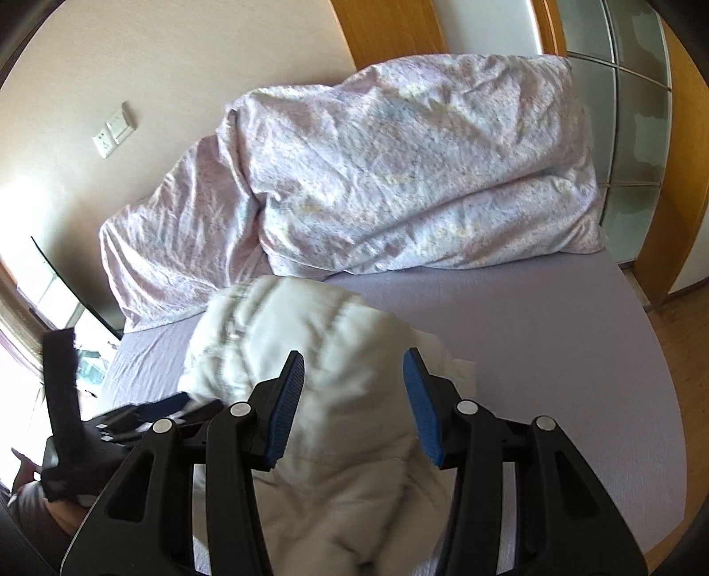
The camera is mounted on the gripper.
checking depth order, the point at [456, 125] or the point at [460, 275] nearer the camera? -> point at [456, 125]
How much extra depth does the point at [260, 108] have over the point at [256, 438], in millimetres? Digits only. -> 277
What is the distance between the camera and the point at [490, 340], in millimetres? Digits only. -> 310
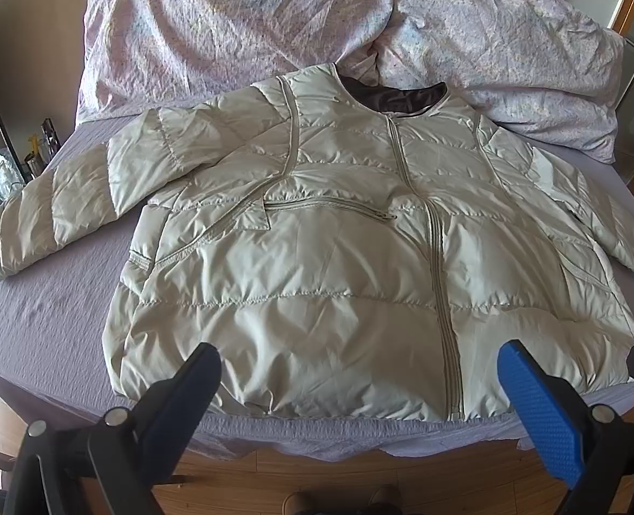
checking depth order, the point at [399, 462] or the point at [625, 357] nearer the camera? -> point at [625, 357]
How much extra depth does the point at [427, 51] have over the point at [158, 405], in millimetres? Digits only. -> 407
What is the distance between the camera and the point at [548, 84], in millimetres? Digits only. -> 465
